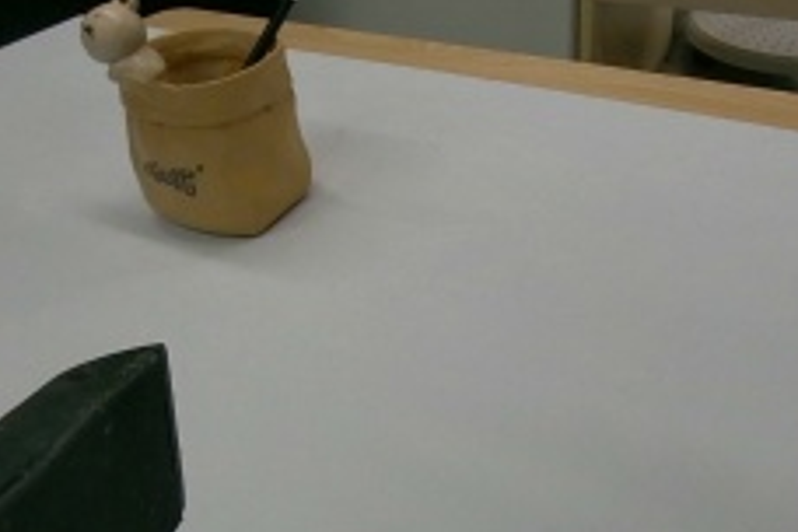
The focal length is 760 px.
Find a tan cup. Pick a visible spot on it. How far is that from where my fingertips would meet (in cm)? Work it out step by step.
Where the fingertips would meet: at (516, 369), depth ~ 11.2 cm
Tan cup: at (218, 152), depth ~ 33.4 cm
Forward = object depth - fingertip depth = 33.4 - 11.2 = 22.2 cm
Right of the fingertips ~ -11.3 cm
Down from the fingertips ~ -8.2 cm
Straight-line distance = sqrt(forward**2 + right**2 + down**2) = sqrt(22.2**2 + (-11.3)**2 + (-8.2)**2) = 26.2 cm
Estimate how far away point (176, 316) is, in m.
0.319
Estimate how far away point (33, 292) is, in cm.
34.1
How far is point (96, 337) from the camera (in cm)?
31.3
